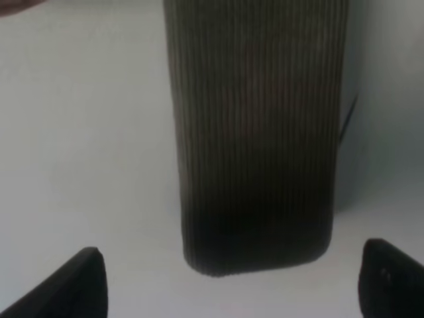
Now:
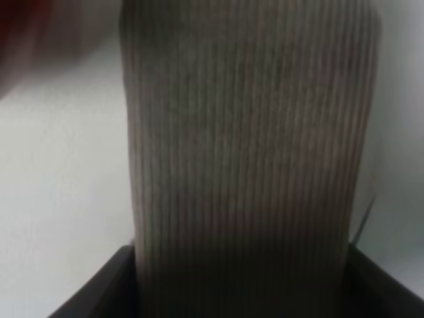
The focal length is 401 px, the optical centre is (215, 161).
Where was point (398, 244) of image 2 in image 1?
[378, 135]
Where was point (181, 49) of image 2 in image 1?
out of view
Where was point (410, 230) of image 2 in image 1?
[388, 123]
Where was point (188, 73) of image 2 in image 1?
out of view
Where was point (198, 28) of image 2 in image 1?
out of view
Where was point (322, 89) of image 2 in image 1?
out of view
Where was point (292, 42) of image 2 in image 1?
out of view
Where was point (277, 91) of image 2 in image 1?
out of view
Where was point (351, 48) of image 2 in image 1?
out of view
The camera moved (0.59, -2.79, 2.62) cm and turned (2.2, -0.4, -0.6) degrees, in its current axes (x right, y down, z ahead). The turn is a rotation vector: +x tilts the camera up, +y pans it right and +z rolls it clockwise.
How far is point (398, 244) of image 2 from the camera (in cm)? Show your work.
Match in image 1: (378, 135)
Lens distortion: small
Without the rotation = (378, 135) rotated by (-2.2, 0.4, 0.6) degrees = (381, 152)
Parallax in y = 152 − 244 = -92 px
Pixels from centre = 152 − 161 = -9 px
Depth = (focal length × move down − pixels from centre × move ahead) / parallax = (401 × (-2.79) − (-9) × 2.62) / (-92) = (-1118.79 − (-23.58)) / (-92) = -1095.21 / (-92) = 11.9 cm
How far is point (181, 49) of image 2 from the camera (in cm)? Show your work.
Match in image 1: out of view, so can't triangulate
Depth ≈ 8.6 cm
